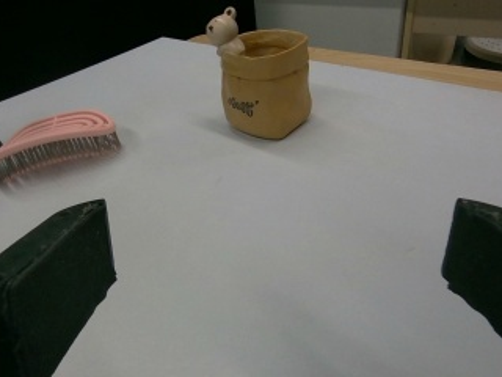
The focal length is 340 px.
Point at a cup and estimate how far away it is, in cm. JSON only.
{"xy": [265, 84], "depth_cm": 27.7}
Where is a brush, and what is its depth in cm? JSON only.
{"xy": [55, 137], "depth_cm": 32.2}
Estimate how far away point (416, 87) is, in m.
0.350
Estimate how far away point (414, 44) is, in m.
1.380
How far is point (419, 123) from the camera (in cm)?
29.8
